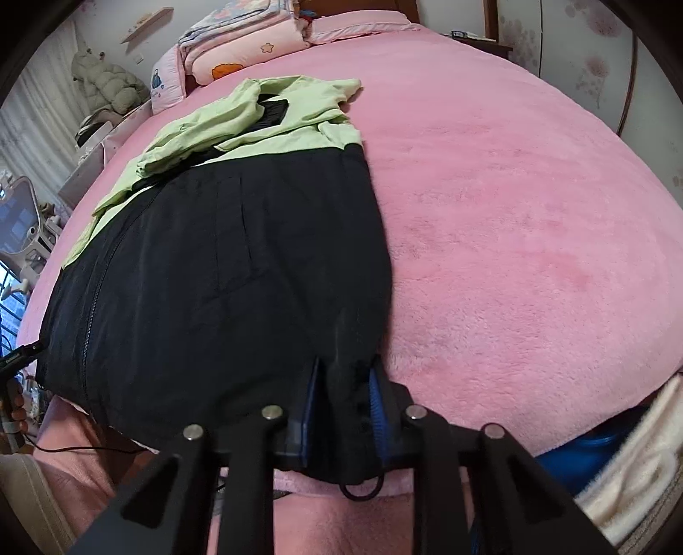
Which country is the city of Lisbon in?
Portugal
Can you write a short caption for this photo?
Gripper jaws reach toward a garment laid out on a bed.
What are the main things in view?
Bed, jacket, pillow, folded bedding, curtain, wall shelf, gripper jaws
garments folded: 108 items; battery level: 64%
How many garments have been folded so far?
108 items have been folded so far.
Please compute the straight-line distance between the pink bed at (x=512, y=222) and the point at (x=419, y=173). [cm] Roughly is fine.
8
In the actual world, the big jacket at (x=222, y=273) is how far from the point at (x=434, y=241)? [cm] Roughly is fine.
13
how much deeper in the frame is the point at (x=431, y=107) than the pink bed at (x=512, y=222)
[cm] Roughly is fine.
11
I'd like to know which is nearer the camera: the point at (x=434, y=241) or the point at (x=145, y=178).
point at (x=434, y=241)
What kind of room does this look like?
A bedroom
